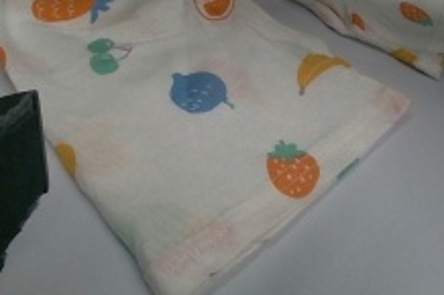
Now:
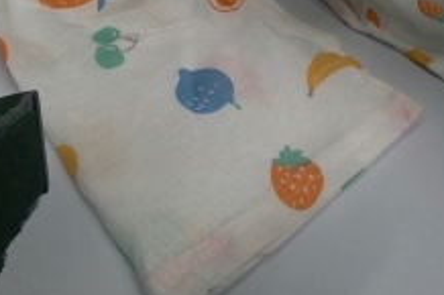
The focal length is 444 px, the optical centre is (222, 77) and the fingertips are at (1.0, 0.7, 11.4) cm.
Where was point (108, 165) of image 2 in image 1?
[107, 162]
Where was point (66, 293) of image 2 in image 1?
[67, 286]
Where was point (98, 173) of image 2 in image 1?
[97, 170]
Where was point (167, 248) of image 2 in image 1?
[168, 237]
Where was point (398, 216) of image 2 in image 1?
[395, 202]
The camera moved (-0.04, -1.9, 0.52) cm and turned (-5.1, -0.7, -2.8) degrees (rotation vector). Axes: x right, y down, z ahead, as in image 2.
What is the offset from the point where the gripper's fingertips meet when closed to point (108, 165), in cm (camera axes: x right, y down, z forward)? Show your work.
Match in image 1: (107, 162)
Lens distortion: small
Corrected for the turn = (107, 162) rotated by (5.1, 0.7, 2.8) degrees = (111, 116)
Parallax in y = 116 − 165 = -49 px
Pixels from centre = 116 − 77 = 39 px
Depth = (focal length × move down − pixels from centre × move ahead) / parallax = (444 × (-1.9) − 39 × 0.52) / (-49) = (-843.6 − 20.28) / (-49) = -863.88 / (-49) = 17.6 cm
Right of the camera = (x − centre x) × depth / focal length = (108 − 222) × 17.6 / 444 = -4.5 cm
Down from the camera = (y − centre y) × depth / focal length = (165 − 77) × 17.6 / 444 = 3.5 cm
From the fingertips = (right, down, depth) − fingertips = (-4.5, 3.5, 17.6) − (1.0, 0.7, 11.4) = (-5.5, 2.8, 6.2) cm
Between the fingers? no
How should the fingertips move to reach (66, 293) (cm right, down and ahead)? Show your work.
Match in image 1: (67, 286)
Lens distortion: small
Corrected for the turn = (67, 286) rotated by (5.1, 0.7, 2.8) degrees = (70, 232)
Parallax in y = 232 − 293 = -61 px
Pixels from centre = 232 − 77 = 155 px
Depth = (focal length × move down − pixels from centre × move ahead) / parallax = (444 × (-1.9) − 155 × 0.52) / (-61) = (-843.6 − 80.6) / (-61) = -924.2 / (-61) = 15.2 cm
Right of the camera = (x − centre x) × depth / focal length = (66 − 222) × 15.2 / 444 = -5.3 cm
Down from the camera = (y − centre y) × depth / focal length = (293 − 77) × 15.2 / 444 = 7.4 cm
From the fingertips = (right, down, depth) − fingertips = (-5.3, 7.4, 15.2) − (1.0, 0.7, 11.4) = (-6.3, 6.7, 3.8) cm
Between the fingers? no
